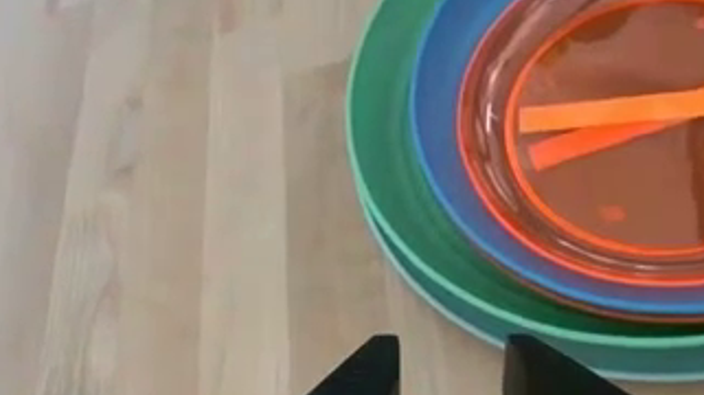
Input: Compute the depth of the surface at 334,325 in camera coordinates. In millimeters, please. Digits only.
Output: 309
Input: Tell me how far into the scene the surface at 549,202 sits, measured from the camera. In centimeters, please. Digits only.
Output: 27.5
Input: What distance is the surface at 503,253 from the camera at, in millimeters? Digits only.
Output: 245
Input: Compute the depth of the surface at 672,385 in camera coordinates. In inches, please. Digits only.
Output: 9.1
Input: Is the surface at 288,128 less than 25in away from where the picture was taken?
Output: yes
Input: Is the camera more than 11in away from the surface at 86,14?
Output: yes
